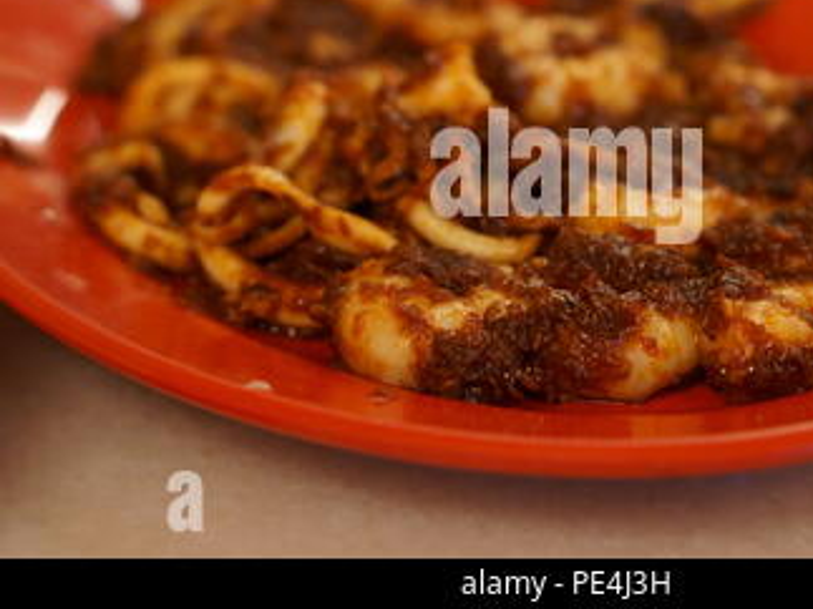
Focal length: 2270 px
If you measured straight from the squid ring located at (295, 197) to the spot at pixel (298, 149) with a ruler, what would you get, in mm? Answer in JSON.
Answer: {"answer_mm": 19}
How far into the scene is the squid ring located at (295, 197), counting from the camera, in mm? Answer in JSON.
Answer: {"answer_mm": 408}
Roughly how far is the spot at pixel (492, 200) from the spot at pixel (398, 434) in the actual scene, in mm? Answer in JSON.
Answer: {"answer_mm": 69}
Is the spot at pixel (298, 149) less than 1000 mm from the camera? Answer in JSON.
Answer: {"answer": true}
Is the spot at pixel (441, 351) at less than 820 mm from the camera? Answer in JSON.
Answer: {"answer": true}
